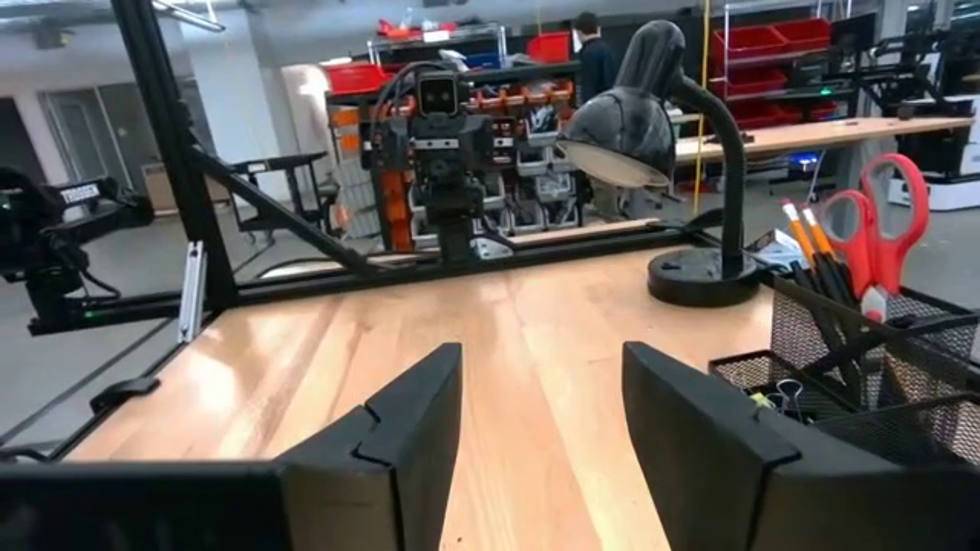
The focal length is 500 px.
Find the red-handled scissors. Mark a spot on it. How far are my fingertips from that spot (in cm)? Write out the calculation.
Where the fingertips would meet: pixel (540, 363), depth ≈ 10.9 cm
Red-handled scissors: pixel (876, 250), depth ≈ 32.7 cm
Forward = object depth - fingertip depth = 32.7 - 10.9 = 21.8 cm
Right of the fingertips ≈ 24.6 cm
Down from the fingertips ≈ -3.8 cm
Straight-line distance = √(forward² + right² + down²) = √(21.8² + 24.6² + (-3.8)²) = 33.1 cm
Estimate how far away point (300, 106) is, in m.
5.001
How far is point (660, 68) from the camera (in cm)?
49.3
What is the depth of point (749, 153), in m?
2.288
